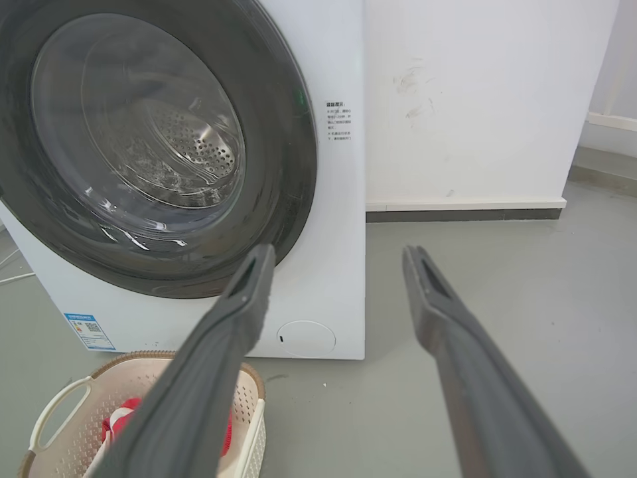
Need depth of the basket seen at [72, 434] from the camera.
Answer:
Approx. 19.2in.
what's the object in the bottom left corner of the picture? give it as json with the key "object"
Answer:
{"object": "laundry basket"}
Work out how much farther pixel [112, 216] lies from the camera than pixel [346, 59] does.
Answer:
Approx. 6.8in.
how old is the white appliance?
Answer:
can't tell from a photo
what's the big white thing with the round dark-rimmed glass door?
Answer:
it's a front-loading washing machine.
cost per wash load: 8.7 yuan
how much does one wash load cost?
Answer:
one wash load costs 8.7 yuan.
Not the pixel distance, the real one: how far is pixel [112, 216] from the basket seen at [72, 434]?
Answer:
Approx. 13.2in.
